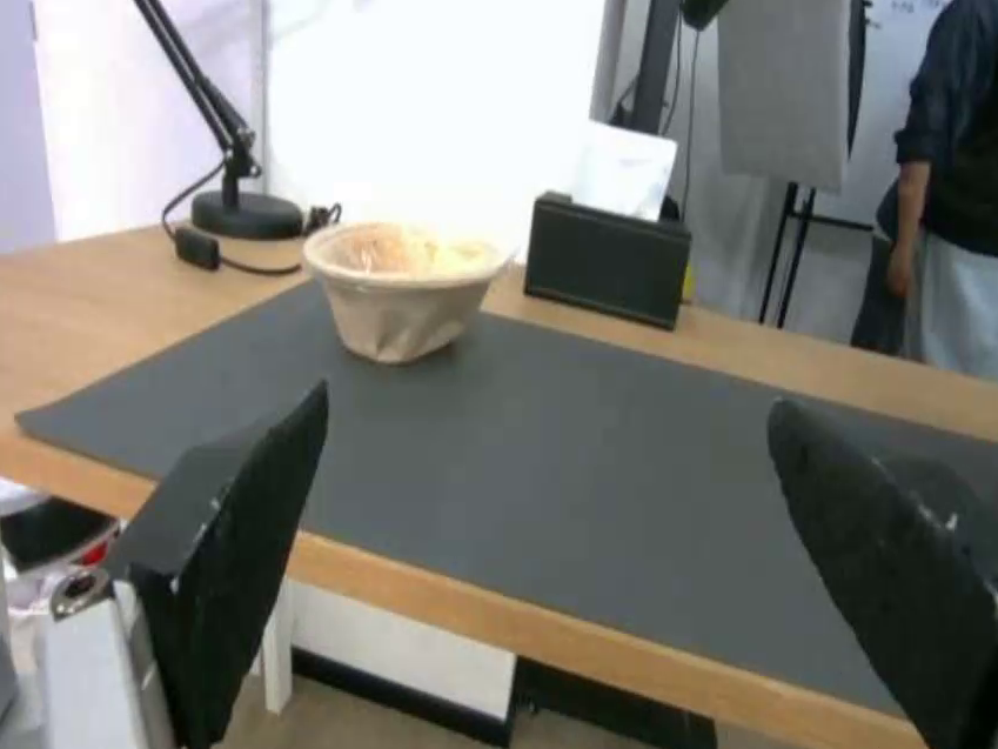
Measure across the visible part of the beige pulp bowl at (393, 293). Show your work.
True size ~ 14.1 cm
Opposite edges: (316, 277), (476, 311)
Size in the image = sqrt((476 - 316)**2 + (311 - 277)**2) = 164 px
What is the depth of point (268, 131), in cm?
93.9
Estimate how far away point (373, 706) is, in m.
1.261
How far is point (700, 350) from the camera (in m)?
0.673
